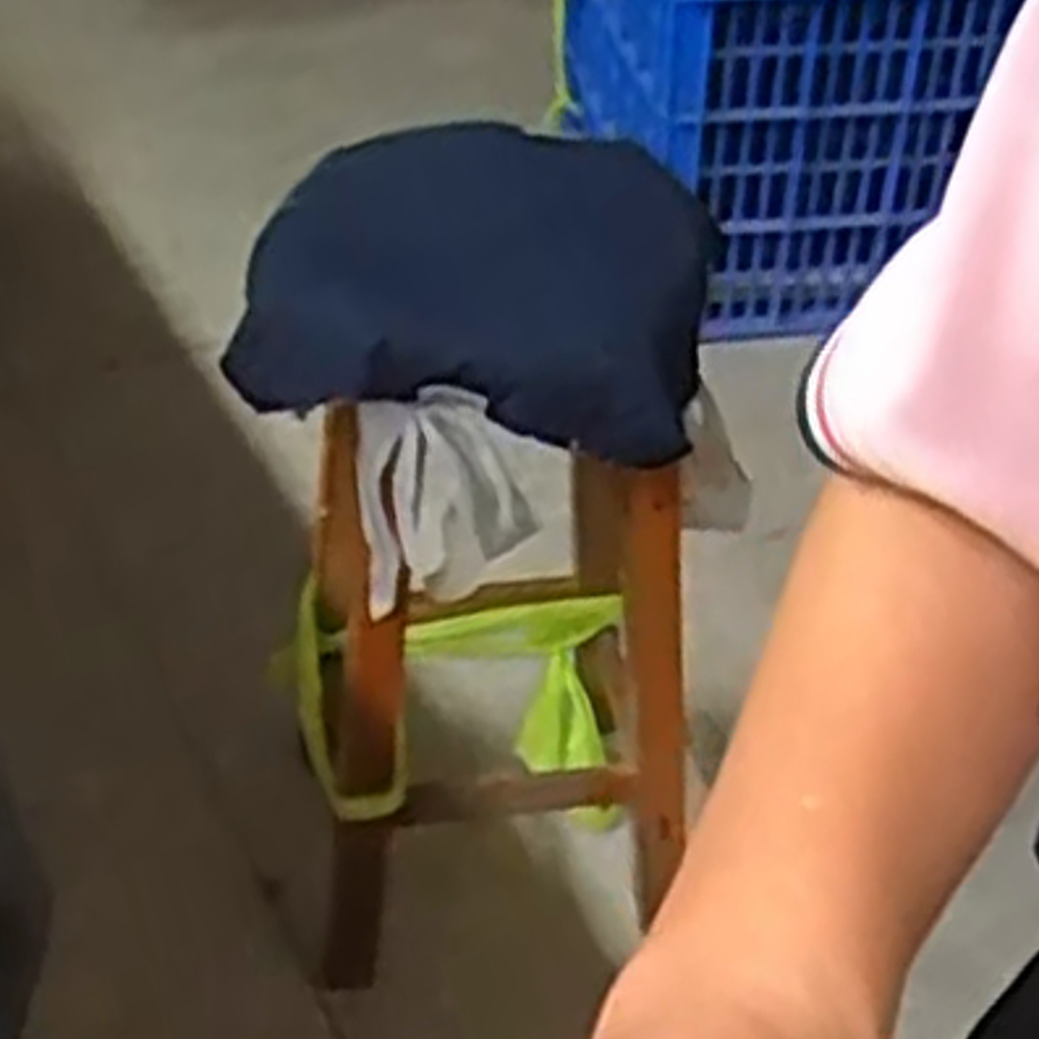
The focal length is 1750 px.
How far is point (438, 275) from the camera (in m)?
1.087
